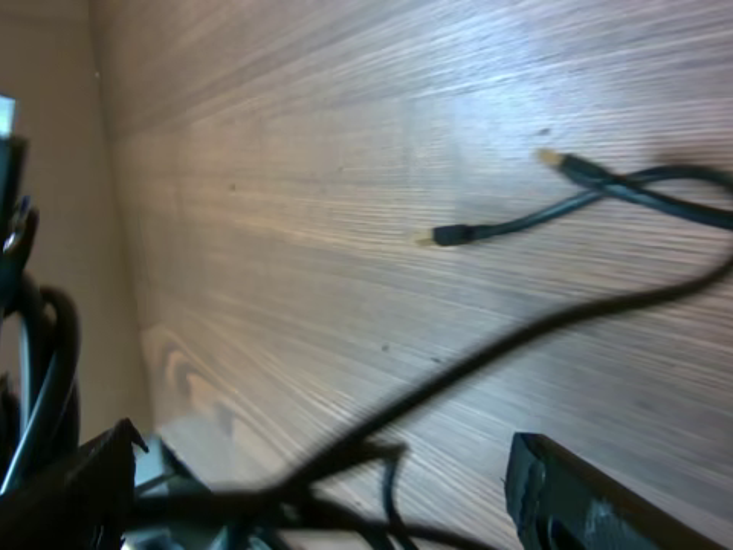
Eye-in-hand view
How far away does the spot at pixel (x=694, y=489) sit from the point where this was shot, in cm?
approx. 22.3 cm

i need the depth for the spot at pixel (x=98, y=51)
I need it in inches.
approx. 27.3 in

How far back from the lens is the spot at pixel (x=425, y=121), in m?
approx. 0.287 m

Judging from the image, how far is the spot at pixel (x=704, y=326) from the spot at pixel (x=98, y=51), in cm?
approx. 80.0 cm

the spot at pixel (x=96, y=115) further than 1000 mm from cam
no

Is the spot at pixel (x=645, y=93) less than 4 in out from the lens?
no

